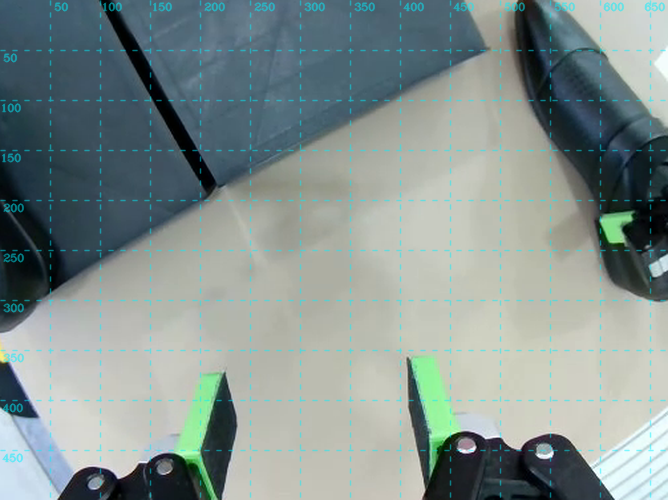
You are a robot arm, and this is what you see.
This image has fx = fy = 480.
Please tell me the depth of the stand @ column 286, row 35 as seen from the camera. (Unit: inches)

11.6 in

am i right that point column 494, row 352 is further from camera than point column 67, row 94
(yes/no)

yes

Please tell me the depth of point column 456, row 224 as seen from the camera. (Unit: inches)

15.0 in

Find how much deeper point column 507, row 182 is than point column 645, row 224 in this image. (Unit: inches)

3.8 in

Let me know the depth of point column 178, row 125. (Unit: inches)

12.1 in

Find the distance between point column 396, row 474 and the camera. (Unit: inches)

15.4 in

